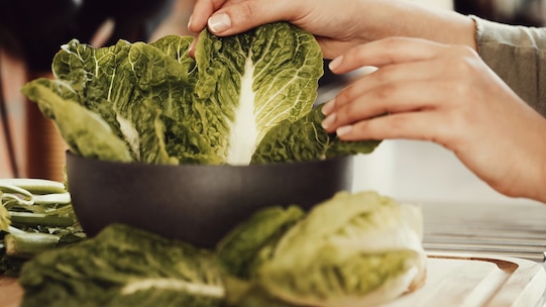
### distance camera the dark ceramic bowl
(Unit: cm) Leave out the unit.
103.1

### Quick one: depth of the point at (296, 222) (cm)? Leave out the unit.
100.0

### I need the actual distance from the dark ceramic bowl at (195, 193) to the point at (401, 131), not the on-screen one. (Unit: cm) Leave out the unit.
17.6

